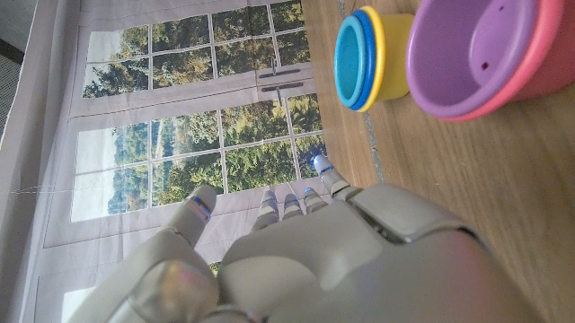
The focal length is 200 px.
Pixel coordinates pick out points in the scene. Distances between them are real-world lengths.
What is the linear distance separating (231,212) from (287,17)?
61.2 cm

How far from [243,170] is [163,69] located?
40.9cm

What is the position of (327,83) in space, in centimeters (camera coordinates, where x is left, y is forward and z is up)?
(-10.6, 48.2, 18.1)

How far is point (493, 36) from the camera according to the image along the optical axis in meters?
0.111

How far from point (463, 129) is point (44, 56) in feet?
3.460

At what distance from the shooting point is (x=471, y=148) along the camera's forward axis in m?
0.146

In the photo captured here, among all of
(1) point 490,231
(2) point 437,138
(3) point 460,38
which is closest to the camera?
(3) point 460,38

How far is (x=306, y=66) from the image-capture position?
24.81 inches

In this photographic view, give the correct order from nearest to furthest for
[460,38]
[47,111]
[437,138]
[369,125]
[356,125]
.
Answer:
[460,38] → [437,138] → [369,125] → [356,125] → [47,111]

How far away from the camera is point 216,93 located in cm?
61.4

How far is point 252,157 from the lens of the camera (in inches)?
22.24

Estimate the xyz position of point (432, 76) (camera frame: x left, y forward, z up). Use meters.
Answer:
(-0.092, 0.123, 0.050)

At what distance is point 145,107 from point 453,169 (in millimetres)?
728

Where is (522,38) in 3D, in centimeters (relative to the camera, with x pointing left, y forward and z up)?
(-8.5, 7.2, 4.2)

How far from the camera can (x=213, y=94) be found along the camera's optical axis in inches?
24.15

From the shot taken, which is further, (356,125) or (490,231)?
(356,125)

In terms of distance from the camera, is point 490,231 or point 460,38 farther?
point 490,231

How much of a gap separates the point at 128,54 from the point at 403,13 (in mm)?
801

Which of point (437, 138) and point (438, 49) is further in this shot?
point (437, 138)

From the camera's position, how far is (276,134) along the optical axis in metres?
0.581

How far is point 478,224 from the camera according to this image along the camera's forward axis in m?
0.147

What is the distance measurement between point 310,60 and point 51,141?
78.9cm

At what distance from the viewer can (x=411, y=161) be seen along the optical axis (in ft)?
0.699
